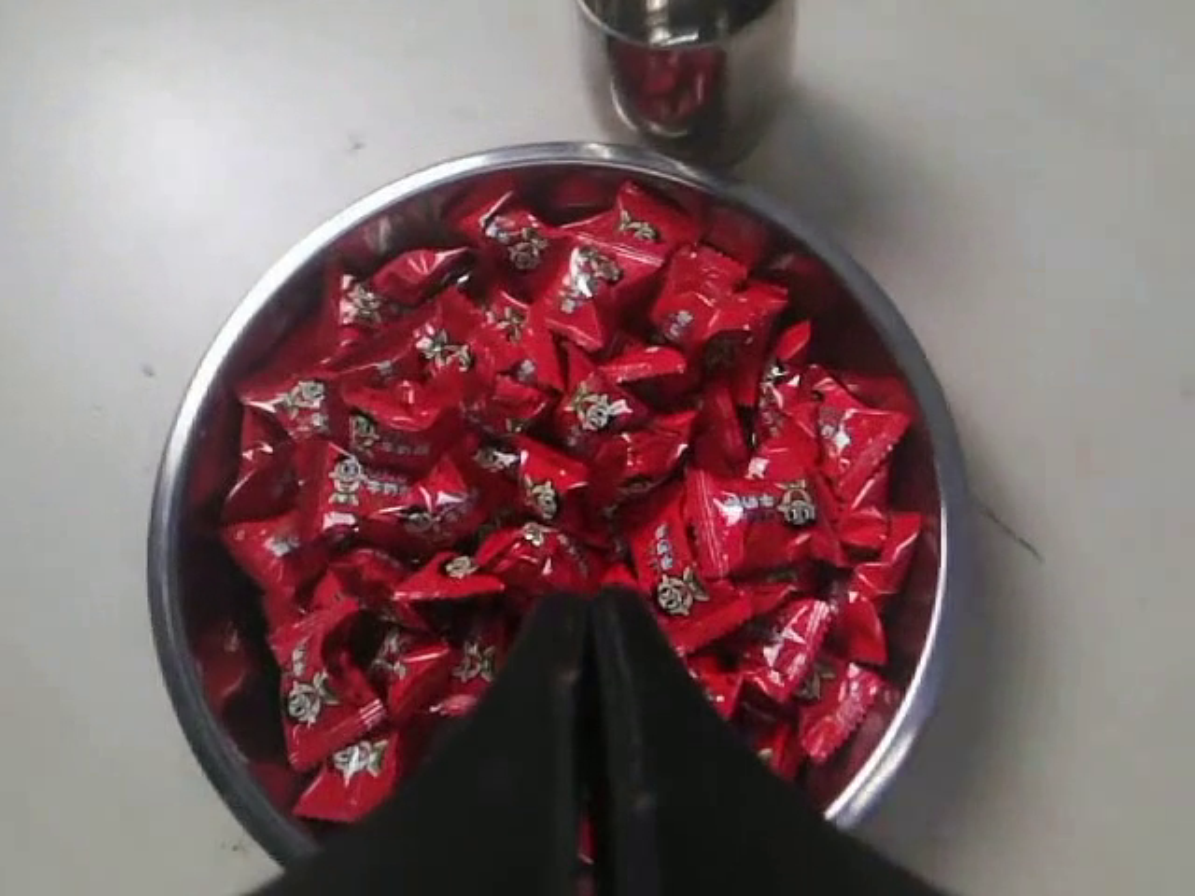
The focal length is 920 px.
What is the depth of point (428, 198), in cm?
30.3
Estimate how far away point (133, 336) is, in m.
0.338
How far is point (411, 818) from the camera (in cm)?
6.8
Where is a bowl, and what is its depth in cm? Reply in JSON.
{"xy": [200, 598], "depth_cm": 27.7}
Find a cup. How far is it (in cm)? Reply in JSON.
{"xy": [686, 75], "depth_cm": 27.1}
